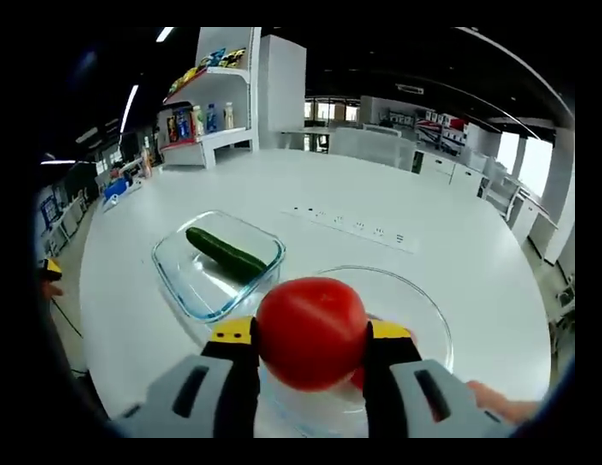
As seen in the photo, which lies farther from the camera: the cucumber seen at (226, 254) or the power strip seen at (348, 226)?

the power strip

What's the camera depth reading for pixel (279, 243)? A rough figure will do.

22 cm

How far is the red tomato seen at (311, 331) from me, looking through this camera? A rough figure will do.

8 cm

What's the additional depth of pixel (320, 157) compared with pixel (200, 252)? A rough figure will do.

54 cm

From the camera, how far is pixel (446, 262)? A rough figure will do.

26 cm

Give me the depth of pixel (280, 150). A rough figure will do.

98 cm

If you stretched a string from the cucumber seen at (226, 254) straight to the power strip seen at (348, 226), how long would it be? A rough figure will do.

23 cm

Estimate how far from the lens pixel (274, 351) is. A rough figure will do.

8 cm

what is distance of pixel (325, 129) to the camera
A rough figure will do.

265 cm

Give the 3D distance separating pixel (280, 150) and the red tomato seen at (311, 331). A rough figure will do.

107 cm

